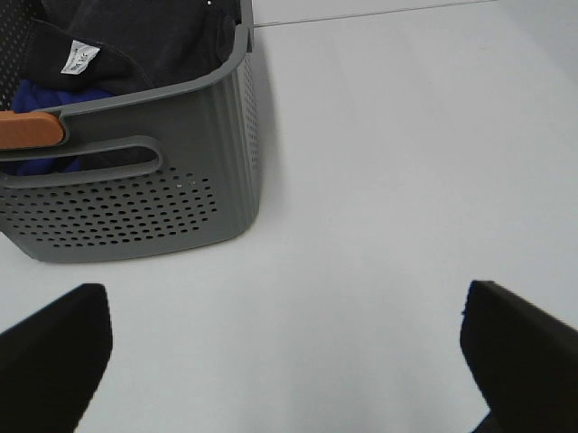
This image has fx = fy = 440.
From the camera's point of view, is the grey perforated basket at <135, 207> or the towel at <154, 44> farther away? towel
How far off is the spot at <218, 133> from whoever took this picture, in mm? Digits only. 324
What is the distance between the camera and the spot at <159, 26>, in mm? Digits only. 485
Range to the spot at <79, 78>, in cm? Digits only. 42.6
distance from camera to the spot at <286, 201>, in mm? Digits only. 467
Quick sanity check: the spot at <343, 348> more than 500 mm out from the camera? No.
